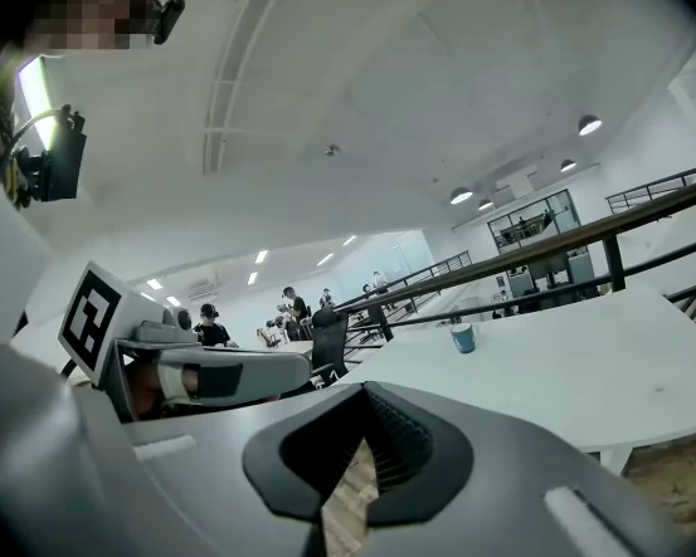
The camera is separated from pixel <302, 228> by 301.6 cm.
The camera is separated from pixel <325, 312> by 178.3 cm.
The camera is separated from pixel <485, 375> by 42.0 cm.
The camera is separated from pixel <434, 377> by 53.1 cm.
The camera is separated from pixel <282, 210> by 284.4 cm.
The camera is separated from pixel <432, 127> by 296.3 cm.
